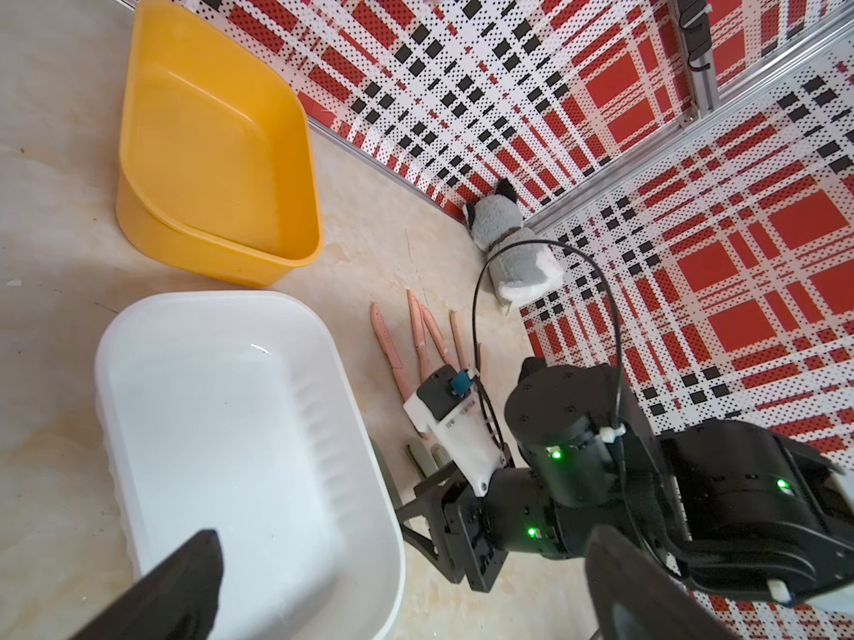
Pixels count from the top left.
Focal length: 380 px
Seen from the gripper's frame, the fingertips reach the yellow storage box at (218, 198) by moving 18.2 cm left, 3.0 cm up and 33.0 cm forward.
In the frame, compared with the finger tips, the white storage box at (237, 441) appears higher.
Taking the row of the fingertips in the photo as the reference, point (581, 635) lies below it.
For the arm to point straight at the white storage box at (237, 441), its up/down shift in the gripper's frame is 11.8 cm down.
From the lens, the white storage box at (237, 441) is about 29.8 cm away.
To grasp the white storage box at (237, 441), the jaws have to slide left.
